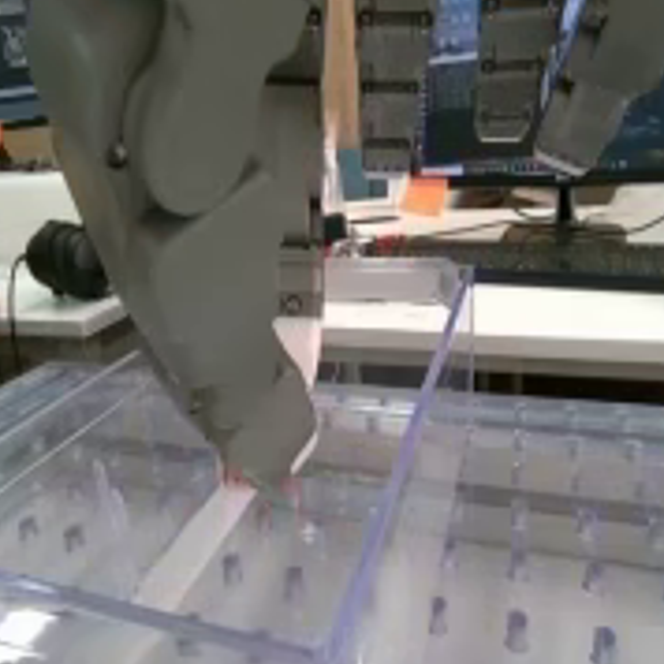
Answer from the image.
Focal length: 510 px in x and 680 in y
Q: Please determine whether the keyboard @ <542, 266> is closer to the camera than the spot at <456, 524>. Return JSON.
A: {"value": false}
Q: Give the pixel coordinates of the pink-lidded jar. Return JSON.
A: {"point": null}
